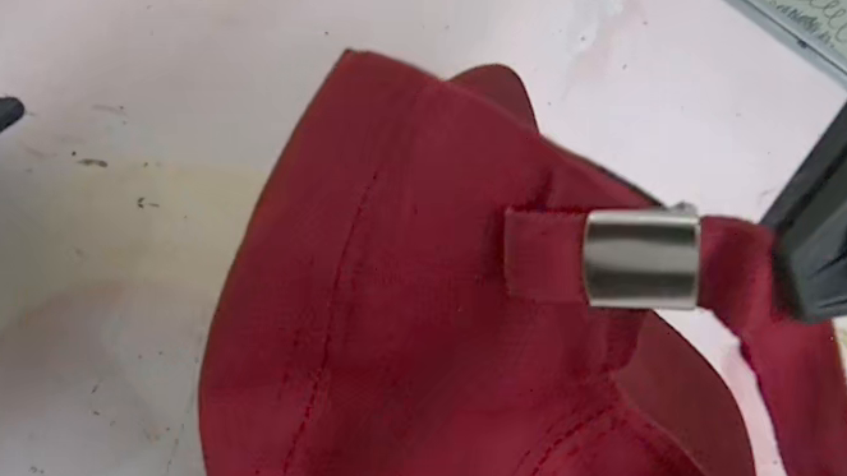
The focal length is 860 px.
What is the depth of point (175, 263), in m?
0.309
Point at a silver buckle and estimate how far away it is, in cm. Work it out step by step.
Position in the image: (636, 243)
Opposite edges: (583, 257), (699, 257)
Span in the image = 699 - 583 = 116 px
Physical span ≈ 2.0 cm
Distance from the camera = focal length * physical span / span in the image = 860 * 2.0 / 116 = 14.8 cm
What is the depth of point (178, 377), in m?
0.292
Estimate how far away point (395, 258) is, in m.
0.174
